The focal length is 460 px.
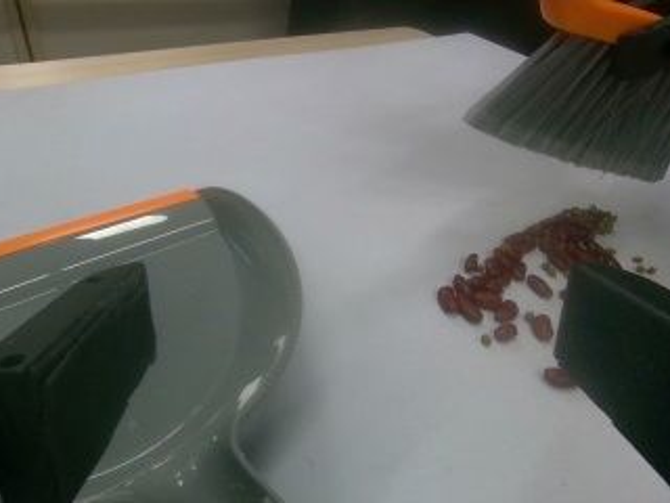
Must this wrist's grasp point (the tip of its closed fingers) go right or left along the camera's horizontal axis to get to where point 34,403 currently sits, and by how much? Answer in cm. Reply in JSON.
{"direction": "left", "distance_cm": 4.3}

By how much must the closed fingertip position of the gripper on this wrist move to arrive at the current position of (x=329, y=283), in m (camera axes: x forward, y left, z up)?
(0.110, 0.006, -0.008)

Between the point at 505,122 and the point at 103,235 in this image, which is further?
the point at 505,122

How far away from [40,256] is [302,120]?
0.713 ft

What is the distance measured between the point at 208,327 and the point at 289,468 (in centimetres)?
6.7

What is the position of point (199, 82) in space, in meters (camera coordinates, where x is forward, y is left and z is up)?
(0.371, 0.113, 0.140)

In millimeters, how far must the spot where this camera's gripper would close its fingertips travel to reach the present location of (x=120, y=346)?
56

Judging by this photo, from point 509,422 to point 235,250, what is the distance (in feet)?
0.471

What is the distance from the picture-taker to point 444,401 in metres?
0.185

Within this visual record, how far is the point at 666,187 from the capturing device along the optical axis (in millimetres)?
378

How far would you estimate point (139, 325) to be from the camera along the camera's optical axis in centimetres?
8.5

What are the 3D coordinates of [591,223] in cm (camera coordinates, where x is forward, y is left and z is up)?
(30.7, -16.8, 1.9)

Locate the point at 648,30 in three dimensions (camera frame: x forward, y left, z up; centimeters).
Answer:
(21.6, -14.4, 10.2)

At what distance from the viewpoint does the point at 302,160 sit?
308mm

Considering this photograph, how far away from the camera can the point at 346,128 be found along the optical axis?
35.6 cm

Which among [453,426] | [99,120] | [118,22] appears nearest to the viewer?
[453,426]

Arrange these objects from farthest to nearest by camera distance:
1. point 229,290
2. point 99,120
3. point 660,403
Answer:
point 99,120 → point 229,290 → point 660,403

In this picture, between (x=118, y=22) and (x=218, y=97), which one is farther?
(x=118, y=22)

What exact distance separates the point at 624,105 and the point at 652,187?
16.4 cm

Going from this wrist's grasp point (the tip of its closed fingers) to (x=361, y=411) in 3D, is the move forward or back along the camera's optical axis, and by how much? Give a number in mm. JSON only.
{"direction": "forward", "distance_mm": 61}

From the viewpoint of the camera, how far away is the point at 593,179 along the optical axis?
1.197 ft

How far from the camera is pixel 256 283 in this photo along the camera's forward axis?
0.213 meters

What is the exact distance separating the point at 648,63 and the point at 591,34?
3.0cm

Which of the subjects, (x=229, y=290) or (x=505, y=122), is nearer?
(x=229, y=290)

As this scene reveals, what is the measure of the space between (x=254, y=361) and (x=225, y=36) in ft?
5.224

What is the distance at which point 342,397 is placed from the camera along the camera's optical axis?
0.583ft

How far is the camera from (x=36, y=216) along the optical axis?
0.219m
